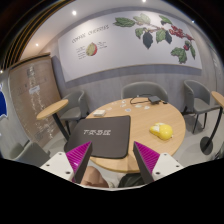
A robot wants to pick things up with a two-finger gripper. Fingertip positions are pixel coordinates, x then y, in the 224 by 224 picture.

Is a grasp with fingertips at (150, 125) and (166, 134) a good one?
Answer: No

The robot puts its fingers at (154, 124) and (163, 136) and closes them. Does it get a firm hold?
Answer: No

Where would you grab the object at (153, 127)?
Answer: [[158, 140], [172, 129]]

